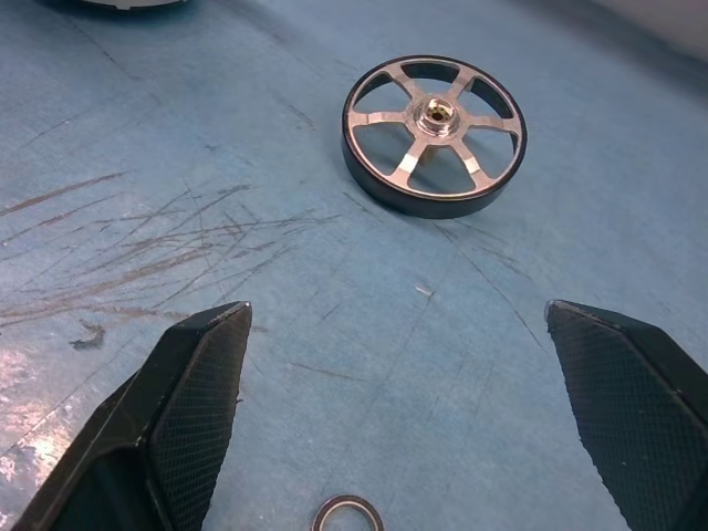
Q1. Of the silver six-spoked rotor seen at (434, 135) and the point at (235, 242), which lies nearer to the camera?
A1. point at (235, 242)

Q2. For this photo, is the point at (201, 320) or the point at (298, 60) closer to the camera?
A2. point at (201, 320)

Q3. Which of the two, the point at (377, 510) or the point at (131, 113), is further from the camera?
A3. point at (131, 113)

